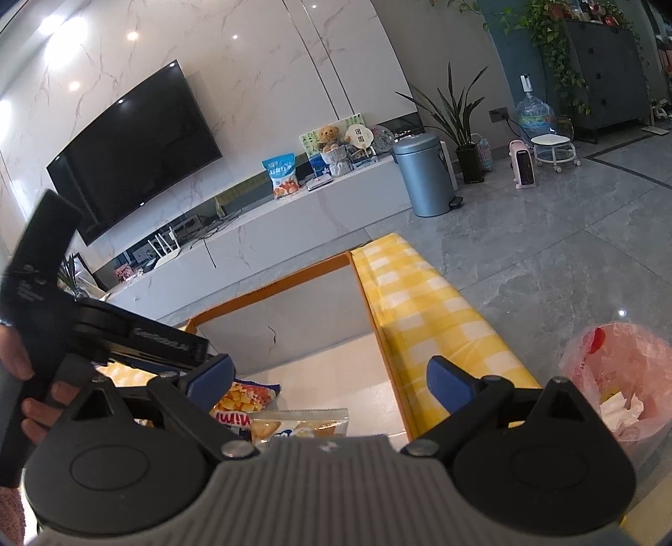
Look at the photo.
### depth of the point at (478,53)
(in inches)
The z-distance from the camera to the point at (478,53) is 58.7in.

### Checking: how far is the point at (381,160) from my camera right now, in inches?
Relative to the camera, the point at (381,160) sits at a depth of 63.8in.

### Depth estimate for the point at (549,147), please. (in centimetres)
Relative to the camera, the point at (549,147) sits at a depth of 137.3cm.

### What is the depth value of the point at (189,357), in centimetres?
The point at (189,357) is at a depth of 17.9cm.

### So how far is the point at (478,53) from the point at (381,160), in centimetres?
The distance of the point at (478,53) from the point at (381,160) is about 109.4cm.

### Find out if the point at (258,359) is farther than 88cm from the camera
No

